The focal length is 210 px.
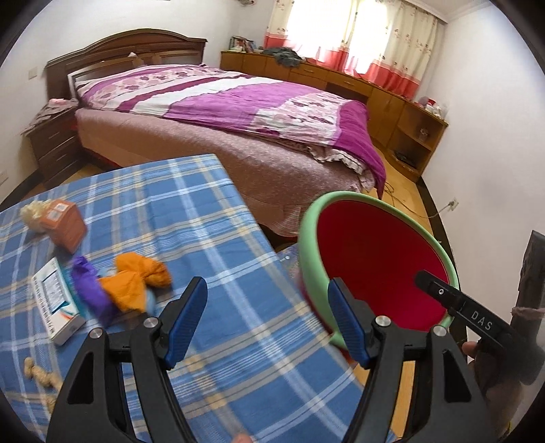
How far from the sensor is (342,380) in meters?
0.14

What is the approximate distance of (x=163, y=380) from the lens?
0.04 m

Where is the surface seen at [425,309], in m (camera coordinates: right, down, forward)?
(0.236, 0.127, 0.233)

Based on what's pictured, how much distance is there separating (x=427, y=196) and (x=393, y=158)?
662 millimetres

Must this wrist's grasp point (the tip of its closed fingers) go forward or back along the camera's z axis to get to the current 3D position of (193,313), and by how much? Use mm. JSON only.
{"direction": "back", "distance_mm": 37}

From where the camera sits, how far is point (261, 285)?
206 mm

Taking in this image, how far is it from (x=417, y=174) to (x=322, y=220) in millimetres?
2283

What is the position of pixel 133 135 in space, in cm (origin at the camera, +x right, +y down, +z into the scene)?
(-63.2, -41.8, 75.1)

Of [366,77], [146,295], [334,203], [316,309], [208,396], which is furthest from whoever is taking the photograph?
[366,77]

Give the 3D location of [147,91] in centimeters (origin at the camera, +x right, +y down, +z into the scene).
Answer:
(-83.3, -91.1, 102.1)

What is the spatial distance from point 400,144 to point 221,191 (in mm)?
2602

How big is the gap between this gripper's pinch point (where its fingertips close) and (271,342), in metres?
0.08

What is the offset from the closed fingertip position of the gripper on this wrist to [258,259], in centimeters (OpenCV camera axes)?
(-1.2, 0.3, 9.8)

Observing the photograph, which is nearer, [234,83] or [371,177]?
[371,177]

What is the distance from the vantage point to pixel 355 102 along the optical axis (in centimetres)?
154.4

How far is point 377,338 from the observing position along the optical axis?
0.07 m

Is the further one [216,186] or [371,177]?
[371,177]

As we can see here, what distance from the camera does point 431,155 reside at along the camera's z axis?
1637 mm

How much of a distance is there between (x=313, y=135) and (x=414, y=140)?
82.43 inches

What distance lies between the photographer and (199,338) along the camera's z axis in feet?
0.51

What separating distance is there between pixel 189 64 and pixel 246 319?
2890 millimetres

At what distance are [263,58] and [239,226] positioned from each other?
124.75 inches

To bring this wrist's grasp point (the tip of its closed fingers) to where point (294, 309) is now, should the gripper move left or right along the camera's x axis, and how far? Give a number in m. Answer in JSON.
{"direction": "right", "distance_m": 0.024}

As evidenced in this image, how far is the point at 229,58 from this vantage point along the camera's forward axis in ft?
8.02

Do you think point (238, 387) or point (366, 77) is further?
point (366, 77)

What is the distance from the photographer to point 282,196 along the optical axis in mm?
673

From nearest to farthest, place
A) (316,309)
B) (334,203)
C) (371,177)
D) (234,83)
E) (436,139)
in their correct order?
(316,309) < (334,203) < (371,177) < (234,83) < (436,139)
